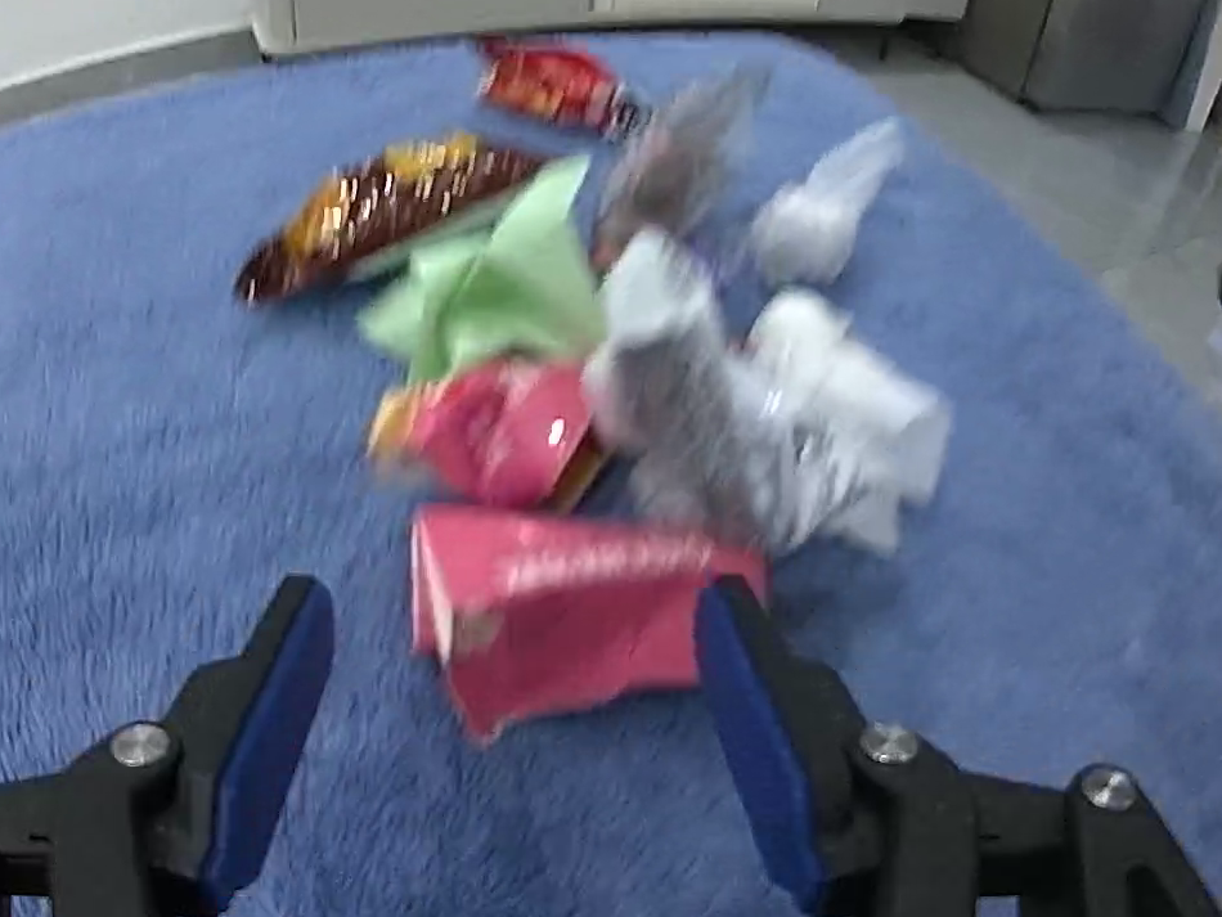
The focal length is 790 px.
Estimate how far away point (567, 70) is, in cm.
33.0
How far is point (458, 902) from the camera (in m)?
0.13
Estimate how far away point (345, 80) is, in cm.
37.2
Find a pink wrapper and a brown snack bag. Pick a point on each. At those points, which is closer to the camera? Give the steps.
Pink wrapper: pixel (494, 425), depth ≈ 18.2 cm
Brown snack bag: pixel (386, 212), depth ≈ 24.0 cm
Depths: 18.2 < 24.0
Closer: pink wrapper
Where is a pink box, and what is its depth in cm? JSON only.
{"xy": [564, 612], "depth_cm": 14.7}
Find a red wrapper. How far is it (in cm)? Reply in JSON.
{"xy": [553, 84], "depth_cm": 33.4}
